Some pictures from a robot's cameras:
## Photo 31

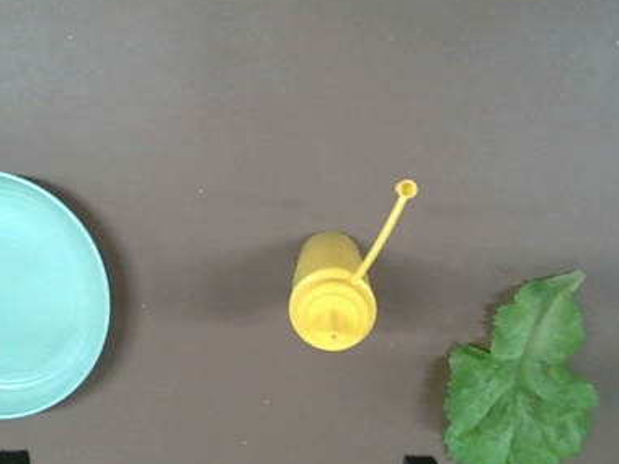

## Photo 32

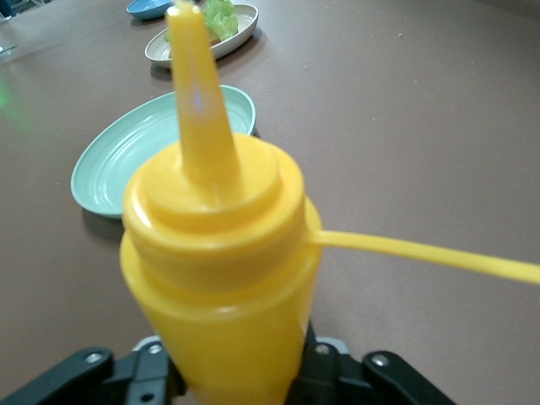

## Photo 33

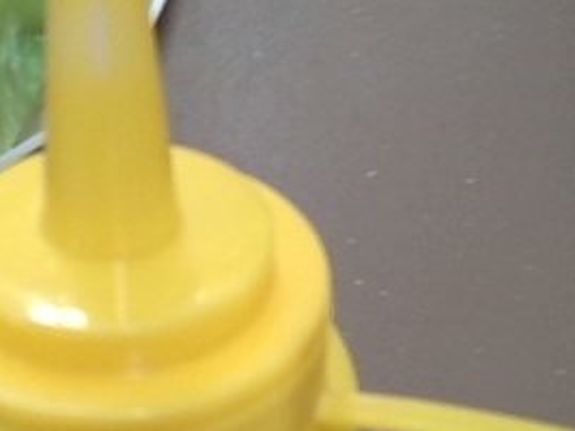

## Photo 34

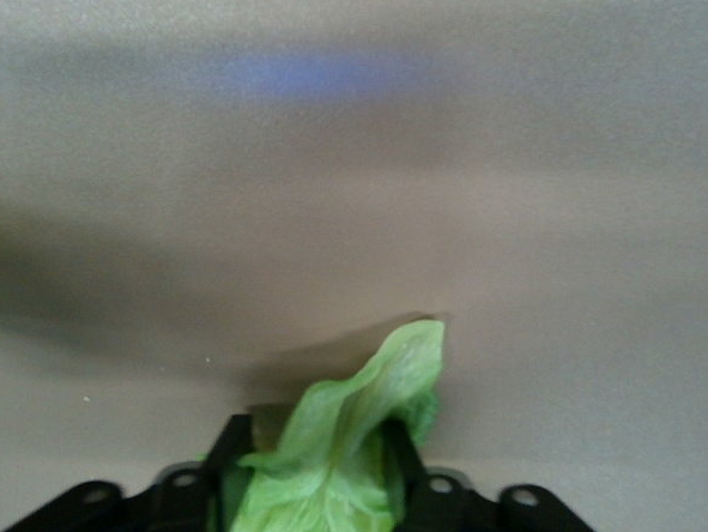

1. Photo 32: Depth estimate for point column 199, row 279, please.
6.5 cm
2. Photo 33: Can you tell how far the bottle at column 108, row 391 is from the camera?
6.7 cm
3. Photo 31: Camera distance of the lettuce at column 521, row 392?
49.1 cm
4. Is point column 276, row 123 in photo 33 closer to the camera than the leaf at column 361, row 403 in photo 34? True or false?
False
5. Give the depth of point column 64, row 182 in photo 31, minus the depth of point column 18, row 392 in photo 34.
31.7 cm
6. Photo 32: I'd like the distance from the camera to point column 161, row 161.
7.2 cm
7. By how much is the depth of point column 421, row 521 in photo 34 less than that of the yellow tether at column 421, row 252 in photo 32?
10.1 cm
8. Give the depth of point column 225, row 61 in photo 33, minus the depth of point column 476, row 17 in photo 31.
-18.4 cm
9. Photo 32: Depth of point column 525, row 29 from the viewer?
34.2 cm
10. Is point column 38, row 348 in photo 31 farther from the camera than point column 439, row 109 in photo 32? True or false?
True
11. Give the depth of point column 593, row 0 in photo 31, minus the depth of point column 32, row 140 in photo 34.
34.0 cm
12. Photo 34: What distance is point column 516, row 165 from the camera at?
10.8 cm
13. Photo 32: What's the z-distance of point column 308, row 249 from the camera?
7.5 cm
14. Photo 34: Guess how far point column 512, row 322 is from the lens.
12.8 cm
